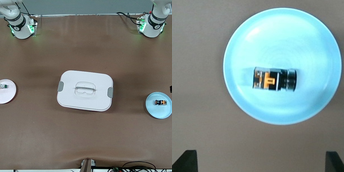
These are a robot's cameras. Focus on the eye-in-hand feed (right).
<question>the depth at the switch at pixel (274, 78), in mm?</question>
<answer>about 326 mm</answer>
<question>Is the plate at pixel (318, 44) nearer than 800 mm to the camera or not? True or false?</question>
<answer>true</answer>
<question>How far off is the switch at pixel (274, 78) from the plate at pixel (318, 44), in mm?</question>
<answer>about 91 mm</answer>
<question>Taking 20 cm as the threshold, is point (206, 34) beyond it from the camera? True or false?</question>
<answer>true</answer>
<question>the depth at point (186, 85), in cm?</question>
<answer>about 38.0 cm</answer>
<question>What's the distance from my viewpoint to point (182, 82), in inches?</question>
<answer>about 14.9 in</answer>
